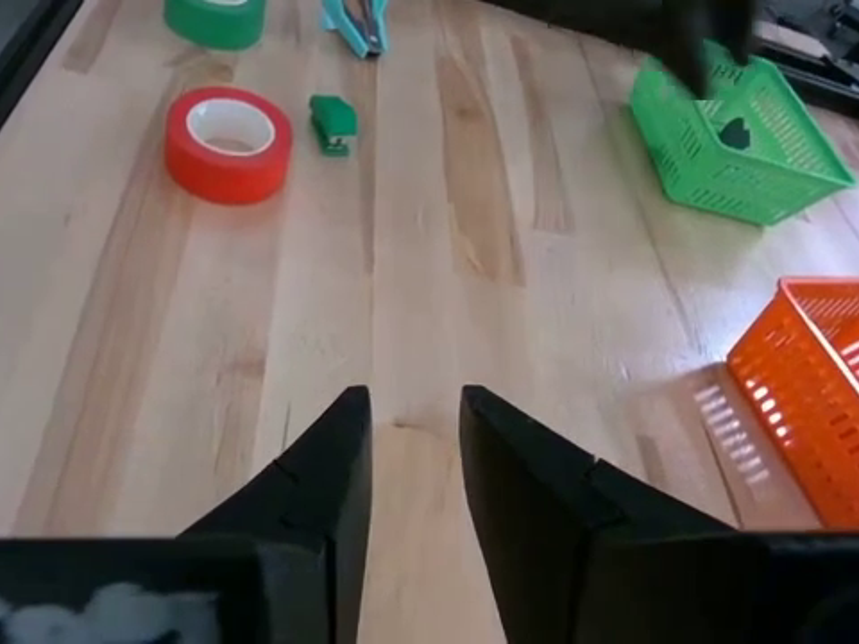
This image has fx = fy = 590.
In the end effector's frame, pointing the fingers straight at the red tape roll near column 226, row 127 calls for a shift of 8.3 centimeters left and 4.4 centimeters up.
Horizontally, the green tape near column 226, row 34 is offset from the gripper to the left.
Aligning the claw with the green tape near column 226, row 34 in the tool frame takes 9.9 centimeters left and 9.5 centimeters up.
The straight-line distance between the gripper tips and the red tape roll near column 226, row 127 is 23.0 centimeters.
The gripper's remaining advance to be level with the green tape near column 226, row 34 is 29.8 centimeters.
